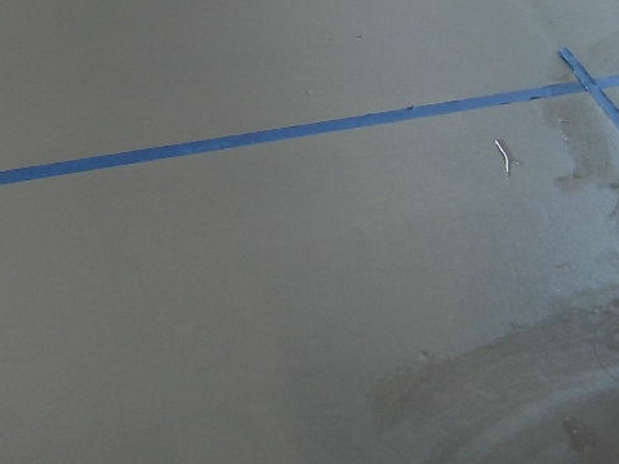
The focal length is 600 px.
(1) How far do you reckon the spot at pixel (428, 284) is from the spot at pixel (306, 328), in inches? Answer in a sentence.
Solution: Measured point to point, the spot at pixel (428, 284) and the spot at pixel (306, 328) are 2.8 inches apart.
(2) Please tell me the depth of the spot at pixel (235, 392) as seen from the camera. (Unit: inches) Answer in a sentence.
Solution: Seen from the camera, the spot at pixel (235, 392) lies at a depth of 10.6 inches.
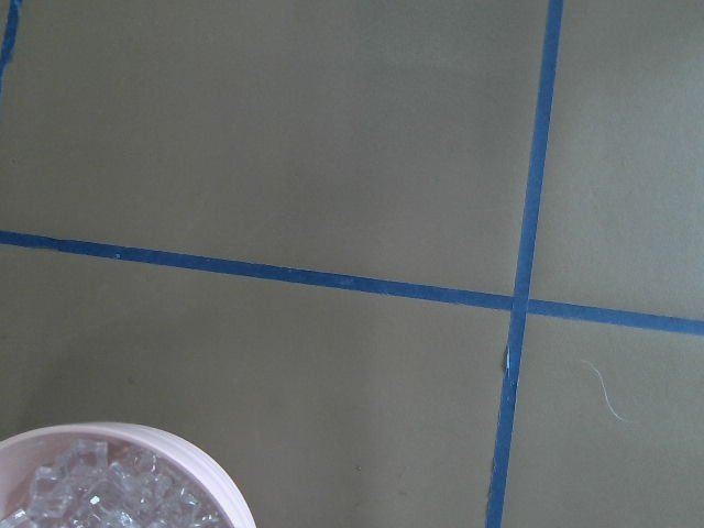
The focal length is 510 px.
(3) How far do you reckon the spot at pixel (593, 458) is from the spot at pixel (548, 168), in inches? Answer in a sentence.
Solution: Measured point to point, the spot at pixel (593, 458) and the spot at pixel (548, 168) are 7.8 inches apart.
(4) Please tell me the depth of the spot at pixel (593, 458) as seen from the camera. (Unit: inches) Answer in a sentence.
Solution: Seen from the camera, the spot at pixel (593, 458) lies at a depth of 13.5 inches.
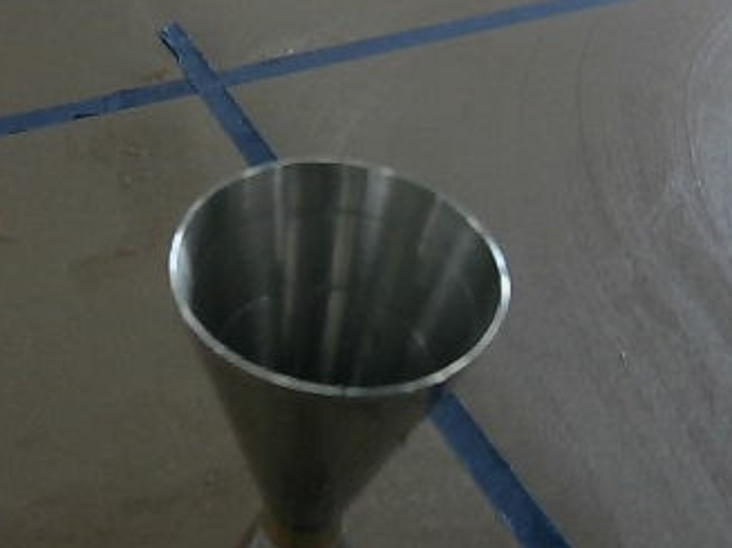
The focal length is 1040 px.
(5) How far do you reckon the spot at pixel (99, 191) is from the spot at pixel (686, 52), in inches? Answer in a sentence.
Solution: Measured point to point, the spot at pixel (99, 191) and the spot at pixel (686, 52) are 9.5 inches apart.
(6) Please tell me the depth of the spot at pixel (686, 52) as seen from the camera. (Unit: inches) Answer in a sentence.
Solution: Seen from the camera, the spot at pixel (686, 52) lies at a depth of 16.5 inches.
